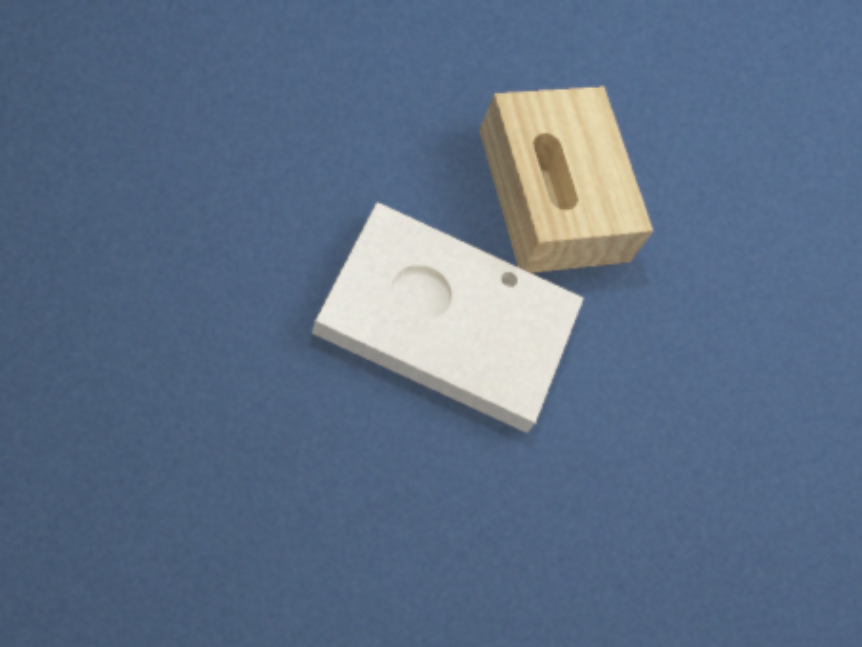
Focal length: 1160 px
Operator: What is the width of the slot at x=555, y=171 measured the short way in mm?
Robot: About 19 mm
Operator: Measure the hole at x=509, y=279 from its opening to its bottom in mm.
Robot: About 9 mm
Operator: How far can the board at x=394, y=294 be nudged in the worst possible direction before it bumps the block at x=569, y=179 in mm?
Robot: About 7 mm
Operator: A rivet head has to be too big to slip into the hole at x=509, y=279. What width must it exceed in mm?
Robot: About 11 mm
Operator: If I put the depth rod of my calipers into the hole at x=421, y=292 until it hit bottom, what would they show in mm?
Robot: About 6 mm
